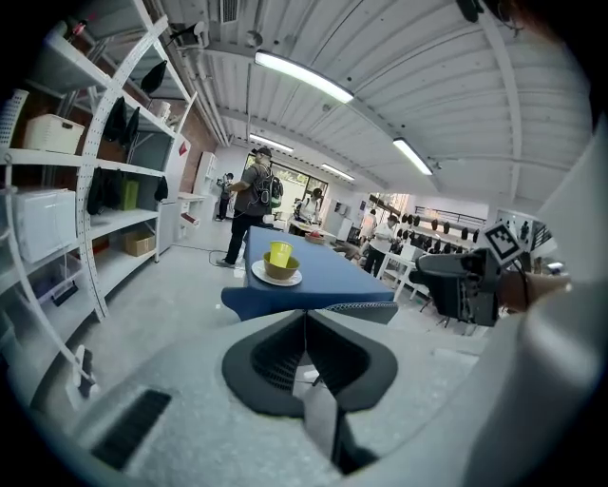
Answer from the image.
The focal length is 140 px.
Input: What's the distance between the person at [254, 204] and the point at [180, 234] in feet? Roughly is fine. Reply in plain English.
Output: Taking depth into account, the person at [254, 204] and the point at [180, 234] are 5 feet apart.
Input: From the viewpoint of this shot, is the person at [254, 204] under 13 feet away? Write 1 for yes and 0 for no.
Output: 1
Input: Of the point at [180, 234] and the point at [195, 325], which has the smaller depth? Reply in plain English.
Output: In the comparison between the point at [180, 234] and the point at [195, 325], the closer to the camera is the point at [195, 325].
Input: ok so the point at [290, 142] and the point at [308, 224], which one is further away from the camera in this shot
Reply in plain English.
Output: In this photo, of the point at [290, 142] and the point at [308, 224], the more distant one is the point at [290, 142].
